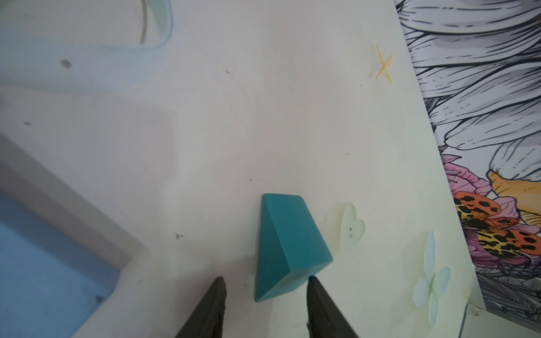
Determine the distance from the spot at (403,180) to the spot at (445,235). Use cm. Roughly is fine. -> 14 centimetres
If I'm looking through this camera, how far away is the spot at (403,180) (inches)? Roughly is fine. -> 8 inches
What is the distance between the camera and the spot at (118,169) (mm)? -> 73 millimetres
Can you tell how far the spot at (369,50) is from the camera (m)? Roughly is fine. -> 0.16 metres
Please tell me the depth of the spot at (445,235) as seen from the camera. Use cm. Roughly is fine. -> 26 centimetres
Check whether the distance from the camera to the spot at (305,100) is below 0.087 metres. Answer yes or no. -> No
